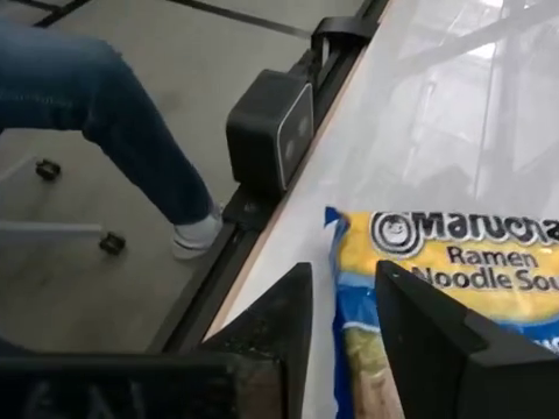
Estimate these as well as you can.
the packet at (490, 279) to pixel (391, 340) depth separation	4.5 cm
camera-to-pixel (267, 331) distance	6.5 cm
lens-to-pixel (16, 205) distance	121.0 cm
